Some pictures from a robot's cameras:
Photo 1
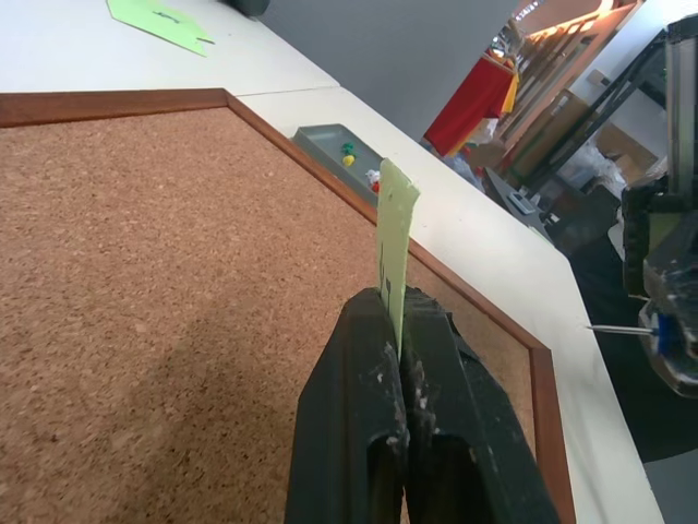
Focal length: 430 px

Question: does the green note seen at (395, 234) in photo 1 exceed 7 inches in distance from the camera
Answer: No

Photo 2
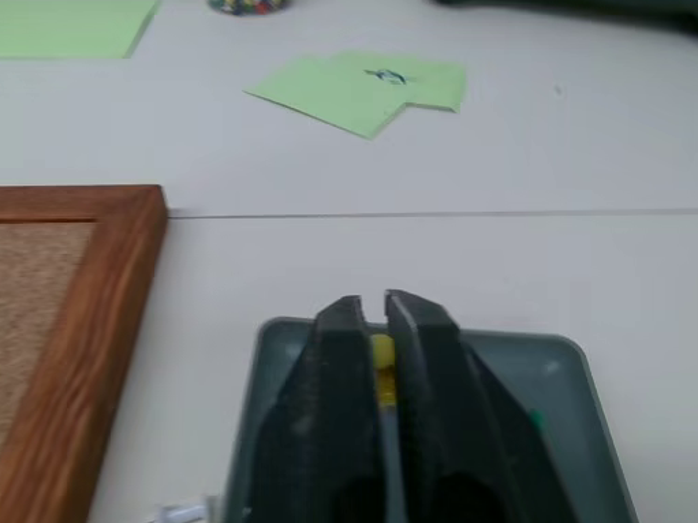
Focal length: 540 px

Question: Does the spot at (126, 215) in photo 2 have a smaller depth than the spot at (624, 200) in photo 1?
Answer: No

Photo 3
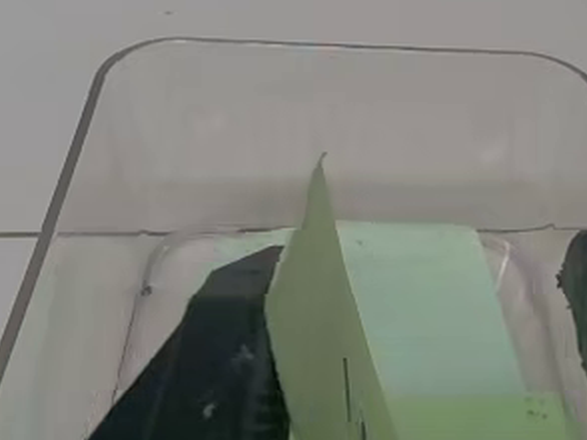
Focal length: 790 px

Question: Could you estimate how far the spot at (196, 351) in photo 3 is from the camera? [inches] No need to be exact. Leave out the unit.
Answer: 3

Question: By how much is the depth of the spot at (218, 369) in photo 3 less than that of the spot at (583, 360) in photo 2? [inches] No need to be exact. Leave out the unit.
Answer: 3

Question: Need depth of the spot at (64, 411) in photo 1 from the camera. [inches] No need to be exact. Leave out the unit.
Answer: 4

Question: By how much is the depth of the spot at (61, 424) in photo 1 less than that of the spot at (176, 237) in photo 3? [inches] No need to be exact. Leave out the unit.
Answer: 5

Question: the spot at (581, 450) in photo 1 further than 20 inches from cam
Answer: No

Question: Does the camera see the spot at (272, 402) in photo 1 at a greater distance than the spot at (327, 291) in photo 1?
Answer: No

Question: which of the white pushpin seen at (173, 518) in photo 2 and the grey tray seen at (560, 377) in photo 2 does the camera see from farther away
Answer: grey tray

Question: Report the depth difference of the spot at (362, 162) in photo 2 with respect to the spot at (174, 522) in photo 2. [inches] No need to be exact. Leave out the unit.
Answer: 5

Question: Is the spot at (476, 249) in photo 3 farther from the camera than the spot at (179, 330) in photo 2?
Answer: Yes

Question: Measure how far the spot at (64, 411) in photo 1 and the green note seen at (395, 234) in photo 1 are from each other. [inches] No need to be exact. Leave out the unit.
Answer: 4

